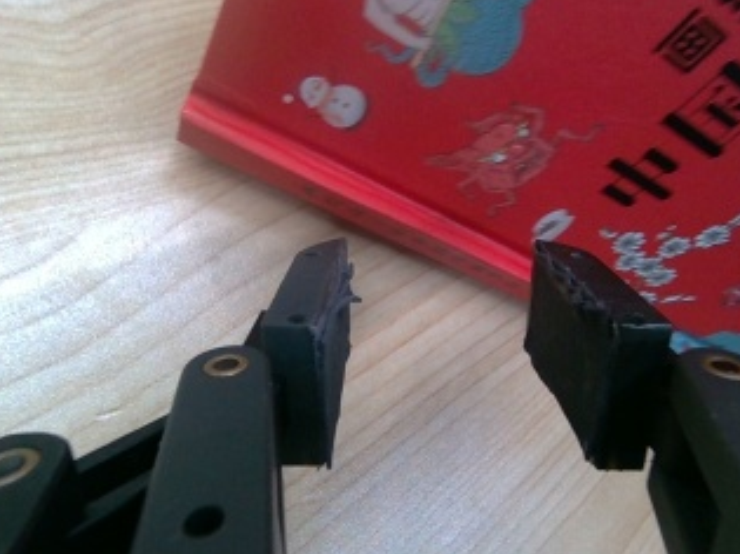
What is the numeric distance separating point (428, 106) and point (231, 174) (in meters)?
0.05

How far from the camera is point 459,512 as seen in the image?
126 millimetres

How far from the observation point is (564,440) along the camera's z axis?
0.481 ft

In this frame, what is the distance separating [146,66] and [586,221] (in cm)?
11.2

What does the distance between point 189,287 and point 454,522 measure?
0.08 metres

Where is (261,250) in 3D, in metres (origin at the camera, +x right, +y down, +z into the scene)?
(-0.026, -0.006, 0.123)

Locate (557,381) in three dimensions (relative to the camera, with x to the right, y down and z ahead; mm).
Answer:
(32, 18, 84)

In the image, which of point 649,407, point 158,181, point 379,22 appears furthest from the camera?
point 158,181

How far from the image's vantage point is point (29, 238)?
0.337 feet

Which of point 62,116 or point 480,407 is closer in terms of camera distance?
point 62,116

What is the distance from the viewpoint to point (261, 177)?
0.390 feet

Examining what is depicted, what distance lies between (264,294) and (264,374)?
0.05m

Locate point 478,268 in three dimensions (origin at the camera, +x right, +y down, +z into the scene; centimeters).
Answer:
(2.9, -0.2, 13.5)

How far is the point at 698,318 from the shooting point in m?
0.14

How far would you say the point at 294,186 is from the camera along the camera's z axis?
119mm

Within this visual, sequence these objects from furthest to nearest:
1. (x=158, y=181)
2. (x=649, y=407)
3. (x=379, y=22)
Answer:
(x=158, y=181) > (x=379, y=22) > (x=649, y=407)

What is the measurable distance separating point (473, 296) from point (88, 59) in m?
0.11

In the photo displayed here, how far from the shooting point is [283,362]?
2.89 inches

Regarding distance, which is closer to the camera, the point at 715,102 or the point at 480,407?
the point at 715,102

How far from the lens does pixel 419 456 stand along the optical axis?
125 mm

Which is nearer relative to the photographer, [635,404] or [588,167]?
[635,404]

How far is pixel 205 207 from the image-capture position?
12.0 cm

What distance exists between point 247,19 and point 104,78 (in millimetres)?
42
